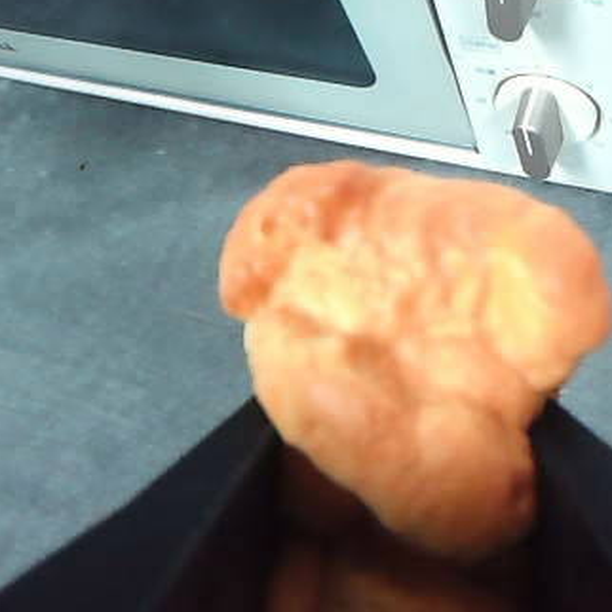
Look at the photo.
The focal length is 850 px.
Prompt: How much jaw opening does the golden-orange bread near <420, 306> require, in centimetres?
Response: 4.3

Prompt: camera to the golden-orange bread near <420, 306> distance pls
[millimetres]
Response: 99

